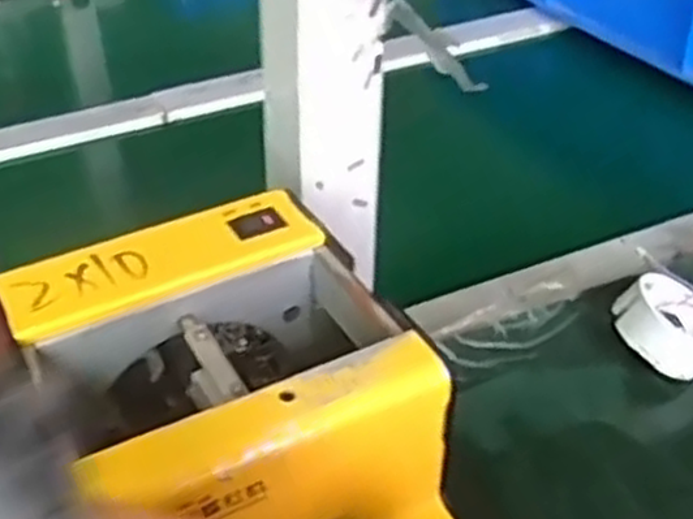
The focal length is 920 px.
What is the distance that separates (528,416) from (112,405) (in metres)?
0.22

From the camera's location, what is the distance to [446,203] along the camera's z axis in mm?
1051

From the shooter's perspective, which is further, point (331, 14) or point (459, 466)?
point (459, 466)

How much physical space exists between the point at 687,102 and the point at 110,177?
72.0cm

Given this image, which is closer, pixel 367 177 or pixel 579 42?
pixel 367 177

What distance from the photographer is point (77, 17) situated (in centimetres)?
101.4

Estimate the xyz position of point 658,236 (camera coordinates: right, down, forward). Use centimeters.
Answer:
(19.7, -1.5, 59.9)

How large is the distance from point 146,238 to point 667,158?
59.0cm

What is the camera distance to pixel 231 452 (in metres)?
0.28

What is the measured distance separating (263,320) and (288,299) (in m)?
0.01

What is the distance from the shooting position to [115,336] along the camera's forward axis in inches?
12.98

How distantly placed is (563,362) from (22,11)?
82.4 centimetres

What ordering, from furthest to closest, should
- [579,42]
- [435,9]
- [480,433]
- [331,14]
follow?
[435,9], [579,42], [480,433], [331,14]

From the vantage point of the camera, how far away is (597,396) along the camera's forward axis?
0.50m

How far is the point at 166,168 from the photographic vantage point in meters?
1.20

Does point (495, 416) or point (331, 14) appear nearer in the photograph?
point (331, 14)

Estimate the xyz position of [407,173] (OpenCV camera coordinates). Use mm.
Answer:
(68, -99, 1067)

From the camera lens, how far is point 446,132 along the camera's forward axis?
1.01m

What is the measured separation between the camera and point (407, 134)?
104.2 cm

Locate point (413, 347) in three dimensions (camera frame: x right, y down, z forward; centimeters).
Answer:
(2.2, 2.9, 30.7)

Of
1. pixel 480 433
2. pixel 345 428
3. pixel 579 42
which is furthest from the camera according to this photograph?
pixel 579 42

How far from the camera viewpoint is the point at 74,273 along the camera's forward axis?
1.099 feet

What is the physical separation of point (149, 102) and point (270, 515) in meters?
0.54
